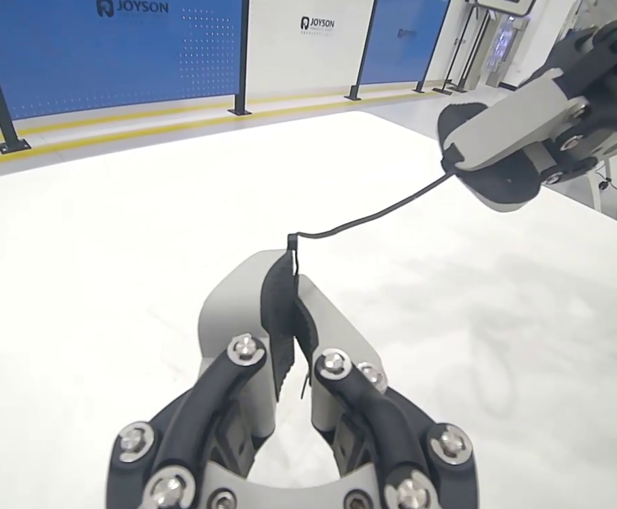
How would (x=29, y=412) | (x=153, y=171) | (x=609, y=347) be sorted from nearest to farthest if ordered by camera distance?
1. (x=29, y=412)
2. (x=609, y=347)
3. (x=153, y=171)

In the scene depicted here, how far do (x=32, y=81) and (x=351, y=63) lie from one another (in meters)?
2.71

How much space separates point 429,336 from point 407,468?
0.675 ft

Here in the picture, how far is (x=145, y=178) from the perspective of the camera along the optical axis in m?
0.38

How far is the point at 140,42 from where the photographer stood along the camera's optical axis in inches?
75.45

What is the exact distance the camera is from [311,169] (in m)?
0.47

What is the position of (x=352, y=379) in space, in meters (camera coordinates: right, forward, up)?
(0.011, 0.082, -0.032)

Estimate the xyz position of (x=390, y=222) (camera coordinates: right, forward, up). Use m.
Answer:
(0.093, 0.382, 0.036)

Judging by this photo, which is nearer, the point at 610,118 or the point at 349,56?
the point at 610,118

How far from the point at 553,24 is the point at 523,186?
4.82 meters

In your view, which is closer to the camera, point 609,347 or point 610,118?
point 610,118

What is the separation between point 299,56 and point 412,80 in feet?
5.54

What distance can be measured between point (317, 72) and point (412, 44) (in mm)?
1327

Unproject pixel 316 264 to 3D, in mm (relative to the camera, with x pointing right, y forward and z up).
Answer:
(7, 301, -9)

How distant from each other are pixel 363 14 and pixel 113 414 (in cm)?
374.8

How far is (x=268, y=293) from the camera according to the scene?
10.0 cm

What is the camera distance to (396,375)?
8.67 inches

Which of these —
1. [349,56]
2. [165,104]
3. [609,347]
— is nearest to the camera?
[609,347]

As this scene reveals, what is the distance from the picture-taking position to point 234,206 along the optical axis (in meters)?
0.36

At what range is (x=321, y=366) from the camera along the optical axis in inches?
3.38

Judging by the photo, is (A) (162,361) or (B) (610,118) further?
(A) (162,361)

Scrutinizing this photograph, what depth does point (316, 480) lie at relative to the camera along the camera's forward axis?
159 millimetres

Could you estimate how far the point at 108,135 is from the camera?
1990 millimetres
